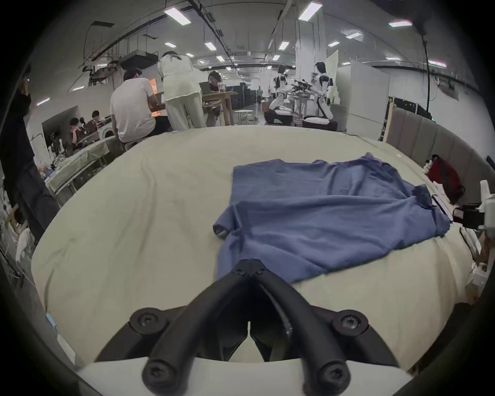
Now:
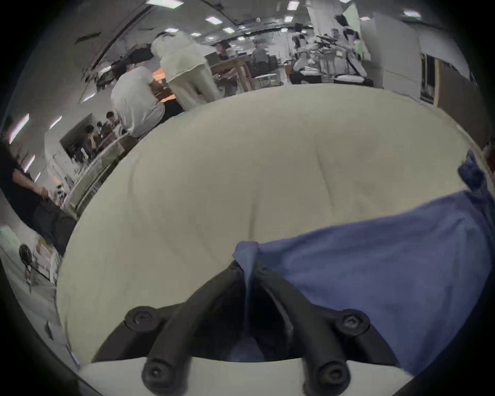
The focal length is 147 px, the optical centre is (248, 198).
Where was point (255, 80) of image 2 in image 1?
[234, 113]
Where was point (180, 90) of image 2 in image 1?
[174, 110]
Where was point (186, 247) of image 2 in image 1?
[212, 193]
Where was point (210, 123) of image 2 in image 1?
[208, 144]
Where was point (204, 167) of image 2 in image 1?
[213, 166]
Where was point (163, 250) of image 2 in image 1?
[196, 196]
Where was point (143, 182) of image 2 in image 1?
[162, 171]
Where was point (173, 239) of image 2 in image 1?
[203, 191]
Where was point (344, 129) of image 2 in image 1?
[289, 156]
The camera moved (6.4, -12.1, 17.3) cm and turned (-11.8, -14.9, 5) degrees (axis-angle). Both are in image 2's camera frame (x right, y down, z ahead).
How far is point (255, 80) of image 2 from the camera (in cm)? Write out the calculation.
Same point in image 1: (234, 113)
Lens distortion: too large to triangulate
Depth by eye ≈ 161.5 cm
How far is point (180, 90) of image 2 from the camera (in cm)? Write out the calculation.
Same point in image 1: (174, 110)
Lens distortion: too large to triangulate
Depth by eye ≈ 88.3 cm
